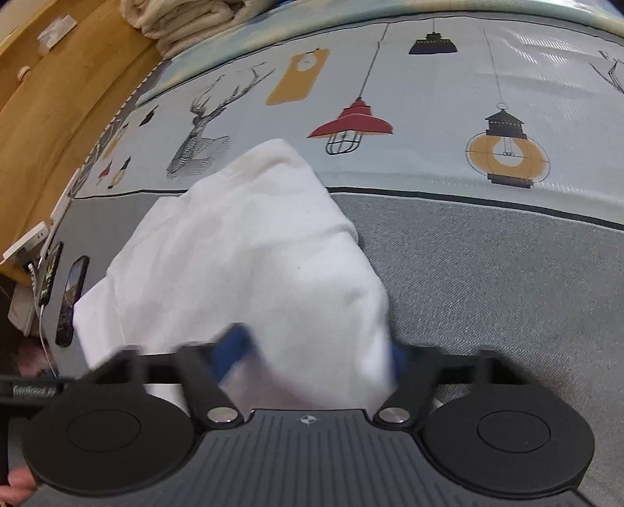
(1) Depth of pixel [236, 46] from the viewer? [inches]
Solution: ~20.0in
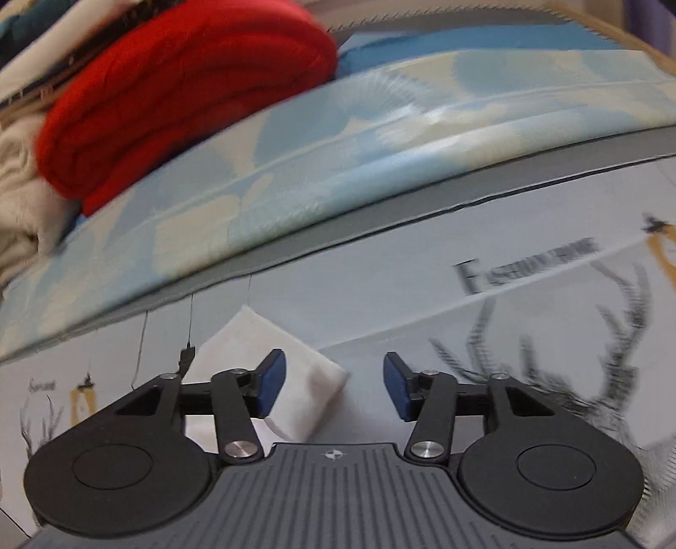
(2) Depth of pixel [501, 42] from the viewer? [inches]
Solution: ~17.0in
